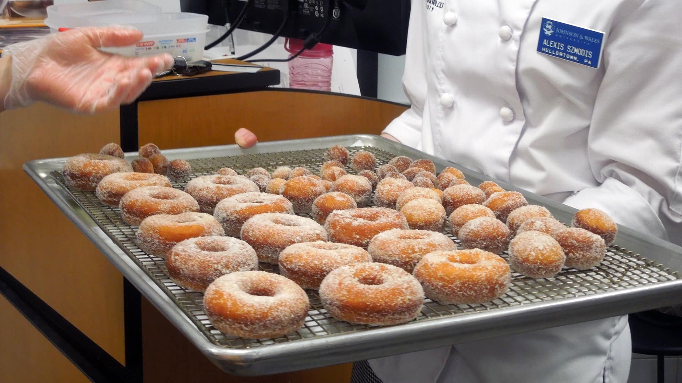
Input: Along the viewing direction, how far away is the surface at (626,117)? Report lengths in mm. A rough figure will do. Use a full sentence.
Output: The distance from the camera to the surface at (626,117) is 1058 millimetres.
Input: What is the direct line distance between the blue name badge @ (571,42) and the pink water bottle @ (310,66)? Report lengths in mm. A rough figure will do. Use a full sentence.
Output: A straight line from the blue name badge @ (571,42) to the pink water bottle @ (310,66) would be 652 millimetres long.
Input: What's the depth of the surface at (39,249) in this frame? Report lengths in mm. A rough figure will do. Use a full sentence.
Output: The camera is separated from the surface at (39,249) by 1415 millimetres.
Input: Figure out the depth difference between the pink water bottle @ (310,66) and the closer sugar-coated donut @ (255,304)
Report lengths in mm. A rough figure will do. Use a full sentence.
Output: In this image, the pink water bottle @ (310,66) is behind the sugar-coated donut @ (255,304) by roughly 808 millimetres.
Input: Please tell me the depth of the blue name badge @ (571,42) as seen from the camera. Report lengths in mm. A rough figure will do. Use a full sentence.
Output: Looking through the camera, the blue name badge @ (571,42) is about 1058 millimetres away.
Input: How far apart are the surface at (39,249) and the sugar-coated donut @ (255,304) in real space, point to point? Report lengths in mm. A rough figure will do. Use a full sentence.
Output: The distance from the surface at (39,249) to the sugar-coated donut @ (255,304) is 692 millimetres.
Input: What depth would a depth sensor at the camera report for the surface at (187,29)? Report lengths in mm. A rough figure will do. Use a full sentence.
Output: The image puts the surface at (187,29) at a depth of 1338 millimetres.
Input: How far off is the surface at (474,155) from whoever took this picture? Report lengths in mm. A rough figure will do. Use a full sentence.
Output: Relative to the camera, the surface at (474,155) sits at a depth of 1181 millimetres.
